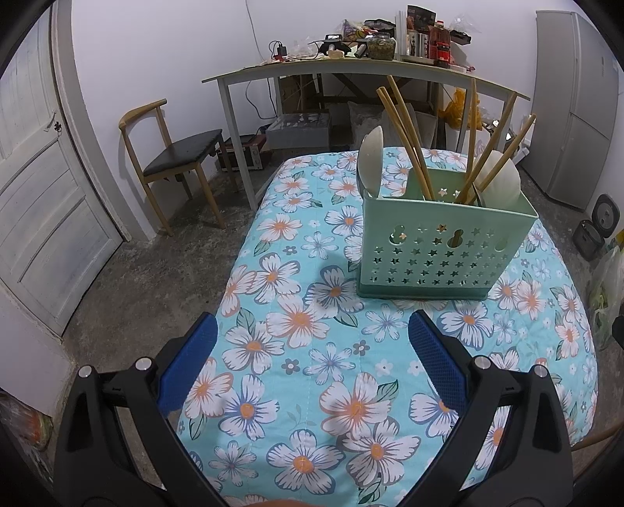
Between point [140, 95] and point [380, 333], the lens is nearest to point [380, 333].
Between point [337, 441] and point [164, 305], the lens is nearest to point [337, 441].
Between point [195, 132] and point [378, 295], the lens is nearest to point [378, 295].
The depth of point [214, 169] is 1580 mm.
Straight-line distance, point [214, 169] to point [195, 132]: 338 mm.
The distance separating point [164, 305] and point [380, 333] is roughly 938 mm.
